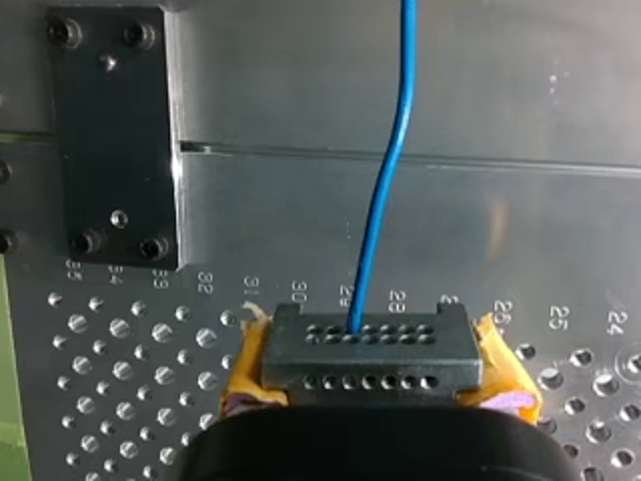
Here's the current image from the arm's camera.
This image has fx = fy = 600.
| the spot at <61, 413> ↔ the spot at <69, 313> distance (metres) | 0.052 |
| foreground pick, the spot at <325, 369> vs the spot at <69, 313> | spot at <325, 369> |
| the spot at <563, 89> z distance from camera (metres) | 0.199 |
| est. distance the spot at <333, 291> to the spot at <435, 271> (metres) | 0.041 |
| the spot at <333, 291> z-depth (metres) | 0.238 |
| lens-to-spot at <435, 271> distance (metres) | 0.225 |
